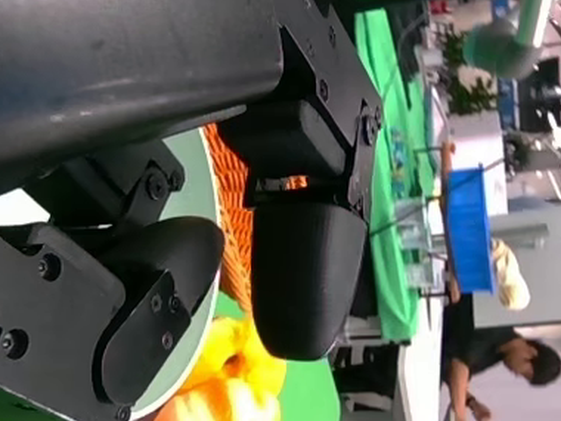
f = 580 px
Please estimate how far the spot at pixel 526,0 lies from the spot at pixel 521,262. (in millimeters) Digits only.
668
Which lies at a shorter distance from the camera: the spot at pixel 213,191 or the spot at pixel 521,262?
spot at pixel 213,191
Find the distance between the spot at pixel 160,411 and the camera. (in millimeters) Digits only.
378
